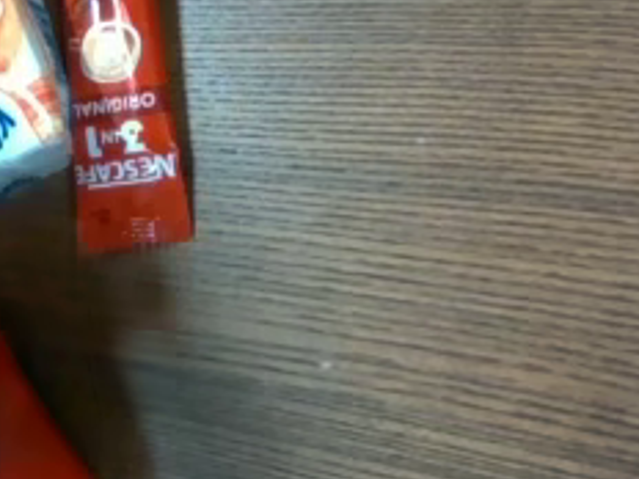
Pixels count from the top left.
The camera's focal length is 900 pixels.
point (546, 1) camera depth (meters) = 0.21
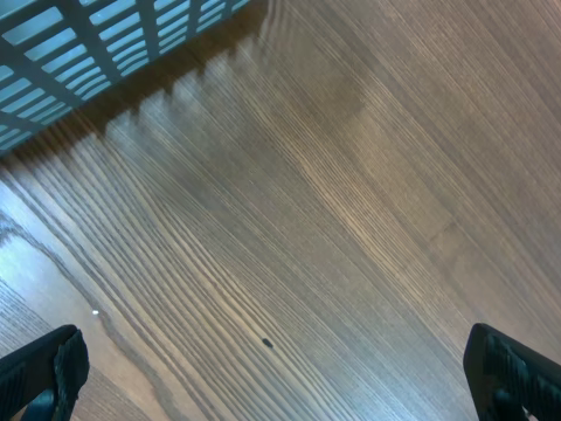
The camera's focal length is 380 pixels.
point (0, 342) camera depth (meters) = 0.34
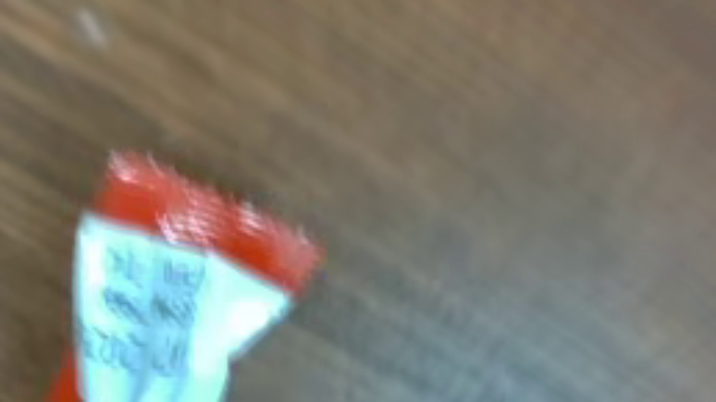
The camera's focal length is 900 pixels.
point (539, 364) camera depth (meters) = 0.16
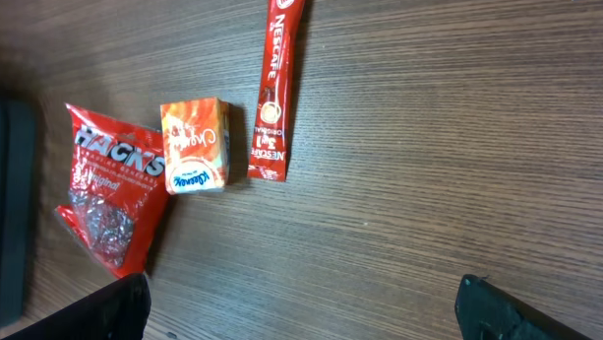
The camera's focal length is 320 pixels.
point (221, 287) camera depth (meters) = 0.28
